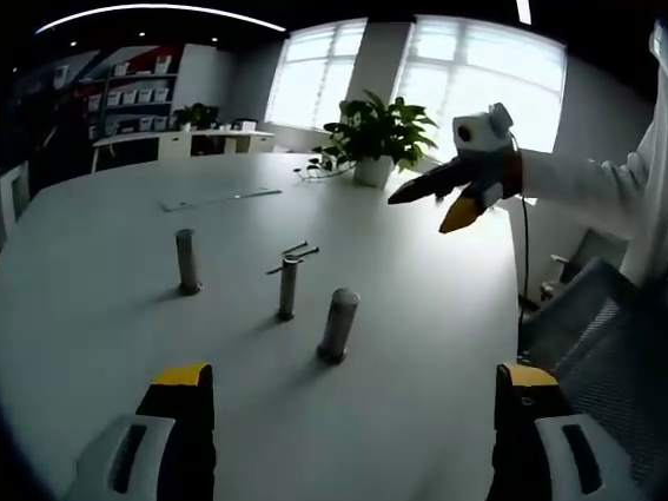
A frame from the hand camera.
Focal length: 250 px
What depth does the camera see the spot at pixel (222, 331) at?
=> about 7.7 inches
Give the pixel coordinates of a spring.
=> I can't spot any spring.
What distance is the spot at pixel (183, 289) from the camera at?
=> about 9.0 inches
